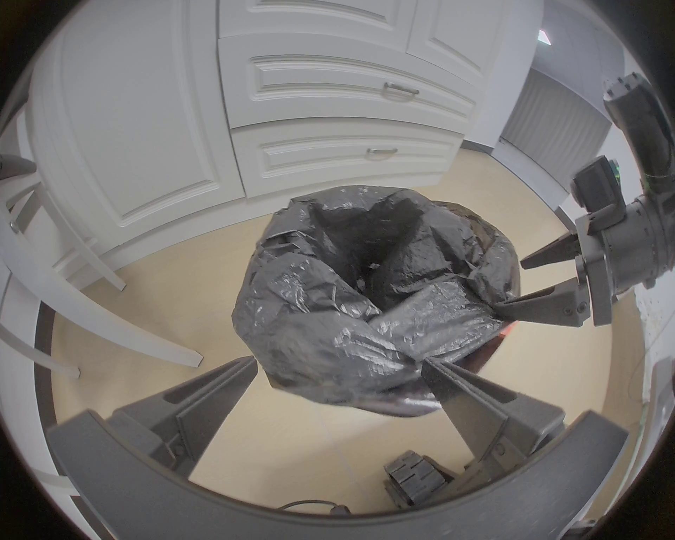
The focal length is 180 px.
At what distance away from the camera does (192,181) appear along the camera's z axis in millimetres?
320

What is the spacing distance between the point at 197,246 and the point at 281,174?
30.5 centimetres

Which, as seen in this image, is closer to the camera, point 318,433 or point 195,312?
point 318,433

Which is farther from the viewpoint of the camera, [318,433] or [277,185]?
[277,185]

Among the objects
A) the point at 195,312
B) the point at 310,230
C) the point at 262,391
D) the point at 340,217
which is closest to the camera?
the point at 310,230

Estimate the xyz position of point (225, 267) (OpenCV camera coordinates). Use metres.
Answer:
(-0.276, -0.009, 0.407)

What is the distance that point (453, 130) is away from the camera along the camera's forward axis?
0.467 meters

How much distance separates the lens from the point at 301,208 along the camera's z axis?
18.2 cm

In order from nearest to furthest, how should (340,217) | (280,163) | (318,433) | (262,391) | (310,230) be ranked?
1. (310,230)
2. (340,217)
3. (318,433)
4. (262,391)
5. (280,163)

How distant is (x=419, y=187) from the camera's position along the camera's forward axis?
0.699 meters

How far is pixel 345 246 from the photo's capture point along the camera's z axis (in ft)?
0.802

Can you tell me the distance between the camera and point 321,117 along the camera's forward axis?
0.334m

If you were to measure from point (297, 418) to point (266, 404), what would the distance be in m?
0.059

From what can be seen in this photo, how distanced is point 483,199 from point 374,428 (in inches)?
42.78

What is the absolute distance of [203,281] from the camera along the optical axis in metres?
0.381

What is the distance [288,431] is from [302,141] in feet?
1.946

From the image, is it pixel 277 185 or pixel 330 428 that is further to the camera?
pixel 277 185

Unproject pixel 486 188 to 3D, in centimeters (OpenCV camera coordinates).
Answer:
(91.2, -49.8, 86.0)

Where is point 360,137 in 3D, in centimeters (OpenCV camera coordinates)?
(6.2, -35.3, 41.5)

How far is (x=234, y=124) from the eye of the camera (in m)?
0.269

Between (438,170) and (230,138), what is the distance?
75.2 cm

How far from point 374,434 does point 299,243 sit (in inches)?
13.45

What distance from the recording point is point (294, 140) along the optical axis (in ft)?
1.177
